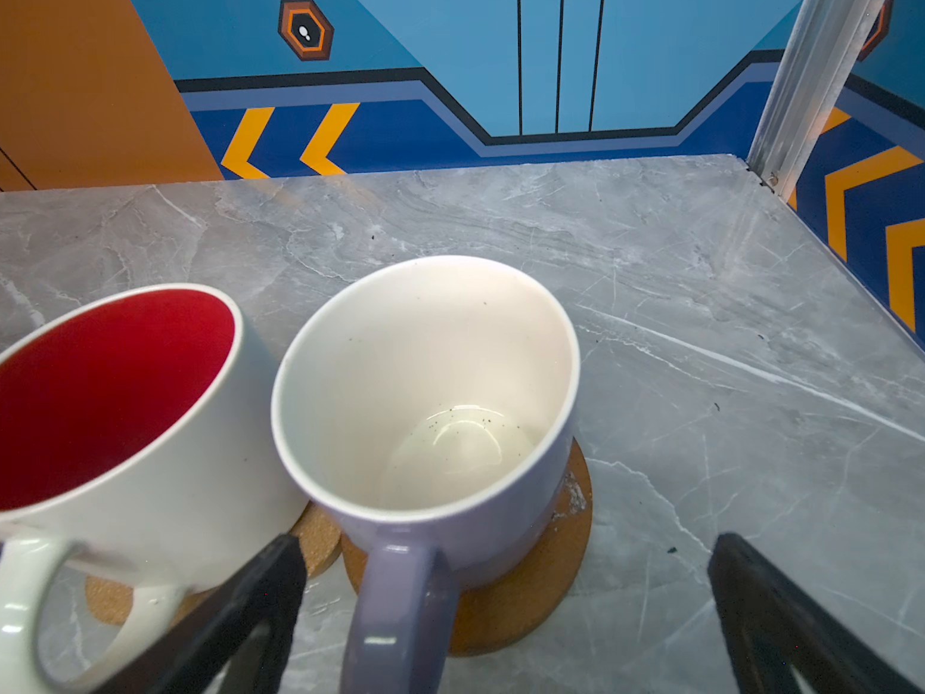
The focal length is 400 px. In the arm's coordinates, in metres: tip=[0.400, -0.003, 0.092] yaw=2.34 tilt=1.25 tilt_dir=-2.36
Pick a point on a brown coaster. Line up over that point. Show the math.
Brown coaster: at (530, 585)
Where the gripper would land: (514, 625)
Error right in the picture ≈ 0.006 m
Error up in the picture ≈ 0.011 m
Picture right, in the arm's axes = (cos(yaw), sin(yaw)) = (cos(2.34), sin(2.34)) = (-0.696, 0.718)
Picture up, in the arm's axes = (-sin(yaw), cos(yaw)) = (-0.718, -0.696)
Move = error right × picture right + error up × picture up = 0.006 × (-0.696, 0.718) + 0.011 × (-0.718, -0.696) = (-0.012, -0.003) m
Goal = tip + move = (0.400, -0.003) + (-0.012, -0.003) = (0.388, -0.006) m
Distance to move = √((-0.012)² + (-0.003)²) = 0.012 m
Lined up before moving (within 0.02 m)? 0.012 < 0.02, so yes
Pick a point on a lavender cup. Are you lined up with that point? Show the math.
Lavender cup: at (424, 381)
Where the gripper would land: (514, 625)
Error right in the picture ≈ -0.038 m
Error up in the picture ≈ 0.077 m
Picture right, in the arm's axes = (cos(yaw), sin(yaw)) = (cos(2.34), sin(2.34)) = (-0.696, 0.718)
Picture up, in the arm's axes = (-sin(yaw), cos(yaw)) = (-0.718, -0.696)
Move = error right × picture right + error up × picture up = -0.038 × (-0.696, 0.718) + 0.077 × (-0.718, -0.696) = (-0.029, -0.081) m
Goal = tip + move = (0.400, -0.003) + (-0.029, -0.081) = (0.371, -0.084) m
Distance to move = √((-0.029)² + (-0.081)²) = 0.086 m
Lined up (within 0.02 m)? 0.086 ≥ 0.02, so no
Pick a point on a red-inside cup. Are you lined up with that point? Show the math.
Red-inside cup: at (97, 412)
Where the gripper would land: (514, 625)
Error right in the picture ≈ -0.166 m
Error up in the picture ≈ 0.061 m
Picture right, in the arm's axes = (cos(yaw), sin(yaw)) = (cos(2.34), sin(2.34)) = (-0.696, 0.718)
Picture up, in the arm's axes = (-sin(yaw), cos(yaw)) = (-0.718, -0.696)
Move = error right × picture right + error up × picture up = -0.166 × (-0.696, 0.718) + 0.061 × (-0.718, -0.696) = (0.072, -0.162) m
Goal = tip + move = (0.400, -0.003) + (0.072, -0.162) = (0.472, -0.165) m
Distance to move = √(0.072² + (-0.162)²) = 0.177 m
Lined up (within 0.02 m)? 0.177 ≥ 0.02, so no
